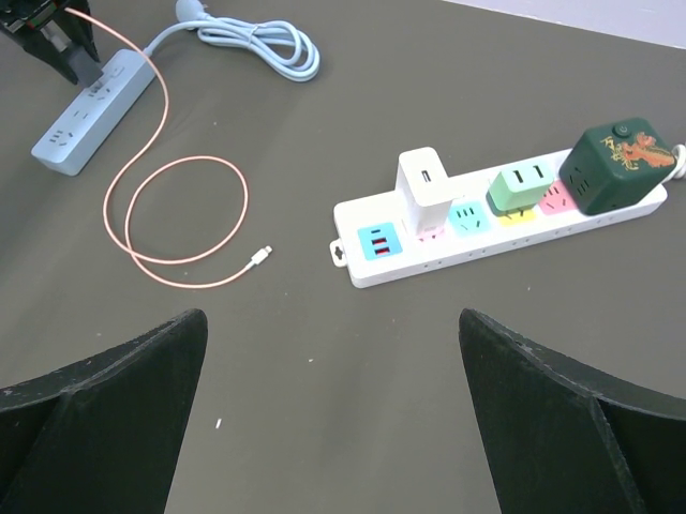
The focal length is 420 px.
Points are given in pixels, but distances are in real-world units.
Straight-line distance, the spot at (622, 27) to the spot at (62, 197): 68 centimeters.
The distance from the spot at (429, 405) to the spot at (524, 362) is 26 centimeters.
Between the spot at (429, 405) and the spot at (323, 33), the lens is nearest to the spot at (429, 405).
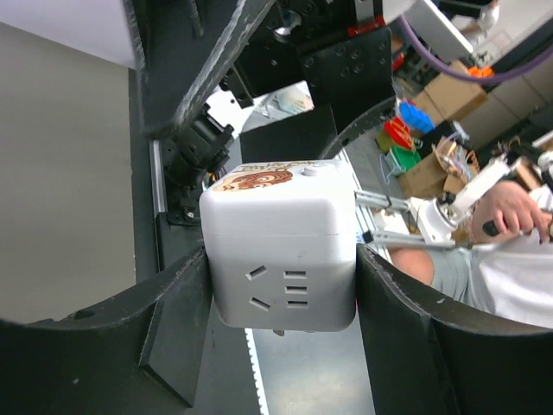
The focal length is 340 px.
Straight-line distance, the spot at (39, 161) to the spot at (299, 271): 49 centimeters.
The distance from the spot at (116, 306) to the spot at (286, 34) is 16 centimeters.
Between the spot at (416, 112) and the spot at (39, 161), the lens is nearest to the spot at (39, 161).
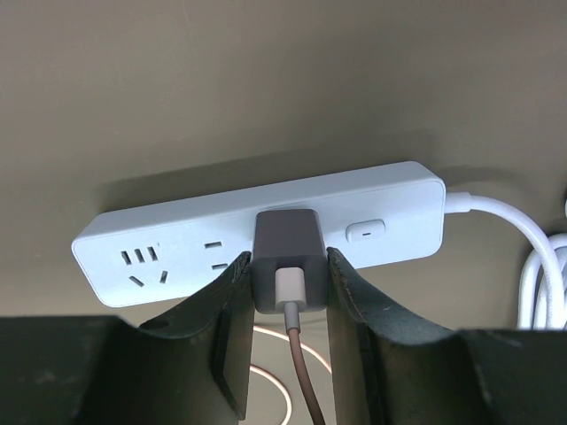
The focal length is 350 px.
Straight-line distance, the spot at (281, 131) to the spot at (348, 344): 11 centimeters.
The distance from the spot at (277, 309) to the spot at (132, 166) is 10 centimeters.
